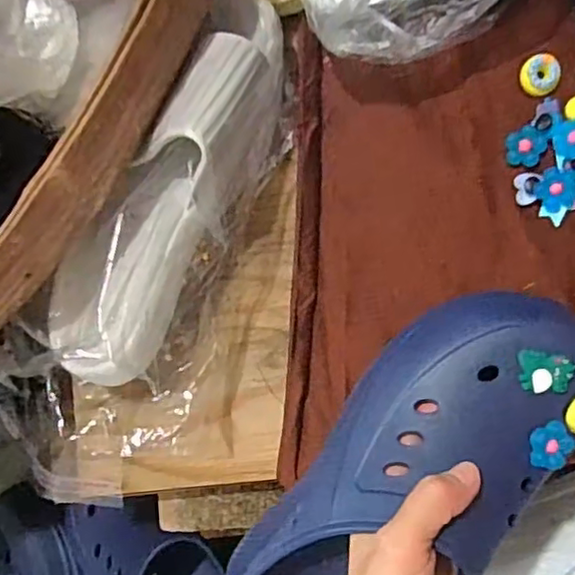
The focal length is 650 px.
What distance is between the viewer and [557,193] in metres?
0.404

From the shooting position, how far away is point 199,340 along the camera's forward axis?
0.445m

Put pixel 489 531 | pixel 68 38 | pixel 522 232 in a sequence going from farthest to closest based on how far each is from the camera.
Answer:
1. pixel 68 38
2. pixel 522 232
3. pixel 489 531

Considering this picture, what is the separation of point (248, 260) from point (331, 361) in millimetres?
90

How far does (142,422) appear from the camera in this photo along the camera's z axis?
1.437 feet

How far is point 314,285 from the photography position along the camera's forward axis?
43.9 cm

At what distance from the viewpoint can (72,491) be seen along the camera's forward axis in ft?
1.470

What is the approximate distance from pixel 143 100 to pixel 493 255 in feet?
0.755

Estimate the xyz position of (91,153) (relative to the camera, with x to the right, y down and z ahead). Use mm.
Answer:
(-107, -71, 380)

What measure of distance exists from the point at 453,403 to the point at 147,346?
0.199 meters

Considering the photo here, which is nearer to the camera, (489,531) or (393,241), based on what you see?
(489,531)

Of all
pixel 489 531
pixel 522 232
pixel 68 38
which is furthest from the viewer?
pixel 68 38

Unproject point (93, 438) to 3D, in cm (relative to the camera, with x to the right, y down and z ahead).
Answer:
(-13.0, 10.3, 43.6)

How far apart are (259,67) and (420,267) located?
6.27 inches

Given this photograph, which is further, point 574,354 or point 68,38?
point 68,38

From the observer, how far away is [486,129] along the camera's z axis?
1.428 feet

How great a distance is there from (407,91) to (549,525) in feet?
1.085

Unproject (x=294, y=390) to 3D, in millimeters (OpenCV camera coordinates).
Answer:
(5, 68, 422)

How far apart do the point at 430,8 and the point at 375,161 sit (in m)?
0.094

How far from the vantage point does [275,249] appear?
45.5cm

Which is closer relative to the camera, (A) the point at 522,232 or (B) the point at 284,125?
(A) the point at 522,232

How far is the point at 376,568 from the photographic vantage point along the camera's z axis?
0.878 feet

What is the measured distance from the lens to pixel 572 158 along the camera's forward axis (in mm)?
409
